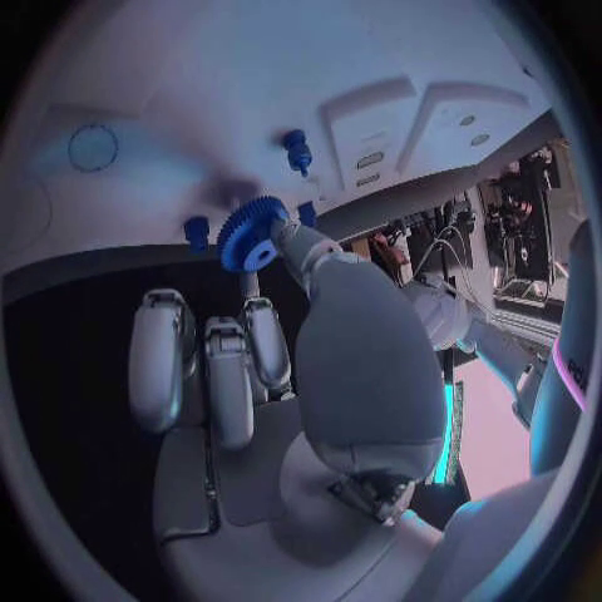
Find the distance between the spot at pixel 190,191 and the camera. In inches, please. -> 4 in
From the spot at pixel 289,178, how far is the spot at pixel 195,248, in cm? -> 9 cm
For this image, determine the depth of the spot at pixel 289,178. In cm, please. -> 13 cm
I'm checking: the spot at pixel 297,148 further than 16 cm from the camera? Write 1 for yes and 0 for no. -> 0
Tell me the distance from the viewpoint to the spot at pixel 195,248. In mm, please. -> 123 mm
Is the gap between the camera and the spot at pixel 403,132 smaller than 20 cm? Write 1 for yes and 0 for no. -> 1
